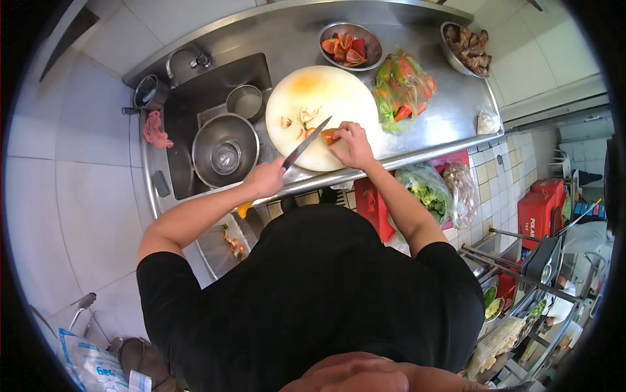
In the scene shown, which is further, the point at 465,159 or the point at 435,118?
the point at 465,159

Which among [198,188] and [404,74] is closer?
[404,74]

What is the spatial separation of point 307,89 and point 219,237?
3.355ft

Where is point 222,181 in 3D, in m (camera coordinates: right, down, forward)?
(-0.484, -0.022, 0.991)

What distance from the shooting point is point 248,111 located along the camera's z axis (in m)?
1.00

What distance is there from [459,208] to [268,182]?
31.12 inches

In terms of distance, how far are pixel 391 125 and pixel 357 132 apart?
21.2cm

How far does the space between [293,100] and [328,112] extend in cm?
12.0

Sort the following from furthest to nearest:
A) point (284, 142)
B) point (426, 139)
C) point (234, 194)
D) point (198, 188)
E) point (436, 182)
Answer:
point (198, 188) → point (436, 182) → point (426, 139) → point (284, 142) → point (234, 194)

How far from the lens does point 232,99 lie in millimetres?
959

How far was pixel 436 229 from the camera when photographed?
37.9 centimetres

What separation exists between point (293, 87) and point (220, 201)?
43.5 cm

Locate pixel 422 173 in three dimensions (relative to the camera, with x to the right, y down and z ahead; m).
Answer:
(0.512, -0.058, 0.850)

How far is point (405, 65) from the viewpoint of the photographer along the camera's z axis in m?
0.58

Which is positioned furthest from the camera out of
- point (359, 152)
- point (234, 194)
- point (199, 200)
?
point (359, 152)

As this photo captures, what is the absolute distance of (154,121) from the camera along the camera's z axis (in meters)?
0.64

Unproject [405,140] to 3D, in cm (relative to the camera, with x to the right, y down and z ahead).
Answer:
(35.4, -17.2, 71.0)

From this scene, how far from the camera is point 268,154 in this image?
1.02 metres

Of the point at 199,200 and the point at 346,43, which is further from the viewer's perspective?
the point at 346,43

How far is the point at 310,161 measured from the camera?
60.9 cm

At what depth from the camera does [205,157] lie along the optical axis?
937 mm

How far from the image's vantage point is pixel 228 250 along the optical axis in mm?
1198

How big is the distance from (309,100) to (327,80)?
0.10m
